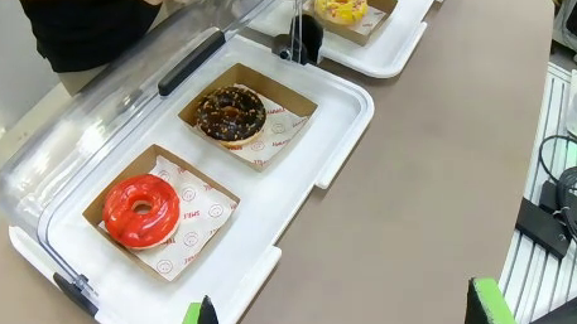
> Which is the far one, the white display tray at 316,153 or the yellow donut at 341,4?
The yellow donut.
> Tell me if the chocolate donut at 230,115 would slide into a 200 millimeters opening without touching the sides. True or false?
True.
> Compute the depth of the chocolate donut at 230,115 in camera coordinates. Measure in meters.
Roughly 0.597 meters.
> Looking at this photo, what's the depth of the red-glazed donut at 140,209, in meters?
Roughly 0.508 meters.
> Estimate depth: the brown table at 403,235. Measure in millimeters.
Roughly 551 millimeters.
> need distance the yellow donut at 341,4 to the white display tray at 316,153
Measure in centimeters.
Roughly 31.8 centimeters.
